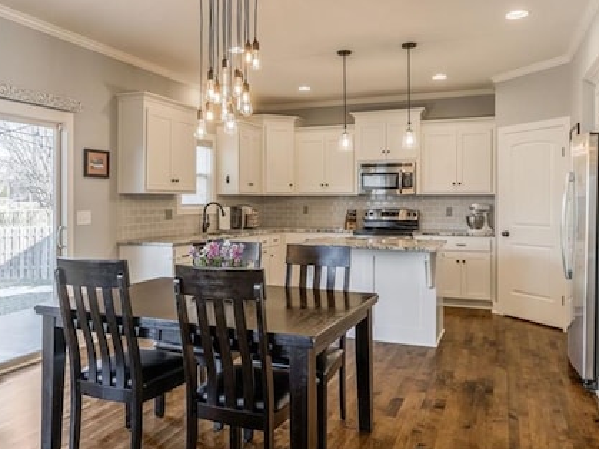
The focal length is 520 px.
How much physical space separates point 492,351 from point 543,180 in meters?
1.97

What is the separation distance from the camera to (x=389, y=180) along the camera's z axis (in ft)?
22.5

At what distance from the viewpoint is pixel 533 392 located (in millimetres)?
3669

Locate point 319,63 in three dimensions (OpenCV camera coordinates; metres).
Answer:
(0.21, -1.69, 5.40)

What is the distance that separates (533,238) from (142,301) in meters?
4.38

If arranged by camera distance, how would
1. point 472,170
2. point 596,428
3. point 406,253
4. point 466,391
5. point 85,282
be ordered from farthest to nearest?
point 472,170 > point 406,253 > point 466,391 > point 596,428 > point 85,282

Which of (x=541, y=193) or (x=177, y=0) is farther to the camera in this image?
(x=541, y=193)

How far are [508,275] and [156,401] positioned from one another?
4.22 m

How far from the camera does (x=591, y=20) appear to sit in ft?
13.0

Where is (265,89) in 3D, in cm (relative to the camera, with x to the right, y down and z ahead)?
(-44, -174, 660)

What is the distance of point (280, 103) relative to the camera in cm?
756

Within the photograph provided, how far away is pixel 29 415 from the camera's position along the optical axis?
3.15 metres

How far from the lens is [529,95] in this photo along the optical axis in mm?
5689

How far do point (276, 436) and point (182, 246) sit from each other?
99.3 inches

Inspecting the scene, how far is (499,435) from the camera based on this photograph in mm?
2999

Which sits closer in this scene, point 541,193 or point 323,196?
point 541,193

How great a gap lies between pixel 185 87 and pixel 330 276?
3.67 meters

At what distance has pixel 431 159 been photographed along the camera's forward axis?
6730 millimetres

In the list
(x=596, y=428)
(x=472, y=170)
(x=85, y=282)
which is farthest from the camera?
(x=472, y=170)

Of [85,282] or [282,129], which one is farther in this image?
[282,129]

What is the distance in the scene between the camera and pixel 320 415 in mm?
2736

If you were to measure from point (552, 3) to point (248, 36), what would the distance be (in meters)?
2.26

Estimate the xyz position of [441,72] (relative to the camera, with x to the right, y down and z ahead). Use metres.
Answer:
(1.58, -1.71, 5.84)
